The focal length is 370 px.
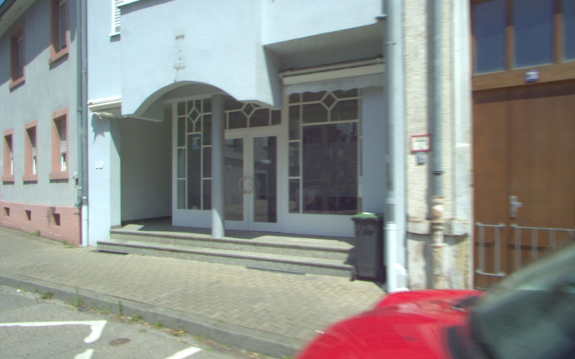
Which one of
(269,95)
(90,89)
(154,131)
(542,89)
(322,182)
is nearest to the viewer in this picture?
(542,89)

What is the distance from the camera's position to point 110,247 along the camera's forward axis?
25.9ft

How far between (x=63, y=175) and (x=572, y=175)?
1048cm

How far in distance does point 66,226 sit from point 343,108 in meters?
7.53

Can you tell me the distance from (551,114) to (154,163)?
29.6 feet

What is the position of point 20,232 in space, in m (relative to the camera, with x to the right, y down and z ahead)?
(-7.99, 1.54, 11.62)

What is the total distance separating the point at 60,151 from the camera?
10.5 m

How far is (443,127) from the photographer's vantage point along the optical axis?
4398 millimetres

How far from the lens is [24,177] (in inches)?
484

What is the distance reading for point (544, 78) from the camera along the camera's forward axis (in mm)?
3991

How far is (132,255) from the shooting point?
7.48 m

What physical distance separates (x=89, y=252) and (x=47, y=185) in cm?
409

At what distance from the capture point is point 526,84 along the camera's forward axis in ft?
13.4

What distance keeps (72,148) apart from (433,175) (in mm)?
8554

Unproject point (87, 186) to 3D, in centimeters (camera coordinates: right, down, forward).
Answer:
(-448, 16, 866)

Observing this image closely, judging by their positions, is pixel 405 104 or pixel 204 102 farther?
pixel 204 102

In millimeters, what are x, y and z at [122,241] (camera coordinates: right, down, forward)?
(-3430, 1242, 7958)

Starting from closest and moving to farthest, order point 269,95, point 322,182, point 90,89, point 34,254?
point 269,95 → point 322,182 → point 34,254 → point 90,89

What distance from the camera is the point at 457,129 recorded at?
435cm

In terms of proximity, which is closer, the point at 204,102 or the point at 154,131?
the point at 204,102

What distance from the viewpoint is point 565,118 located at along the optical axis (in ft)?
12.9

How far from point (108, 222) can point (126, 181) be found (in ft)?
4.37

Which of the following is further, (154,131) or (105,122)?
(154,131)
